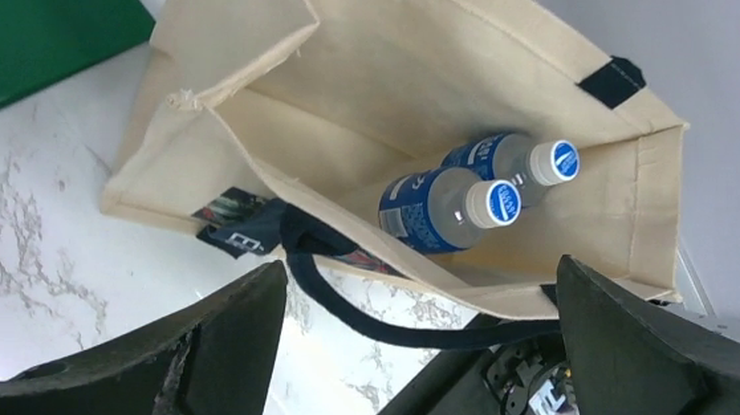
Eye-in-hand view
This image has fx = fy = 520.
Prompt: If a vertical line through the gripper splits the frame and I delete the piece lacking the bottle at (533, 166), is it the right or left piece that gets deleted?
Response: left

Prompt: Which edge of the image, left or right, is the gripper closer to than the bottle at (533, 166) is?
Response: left

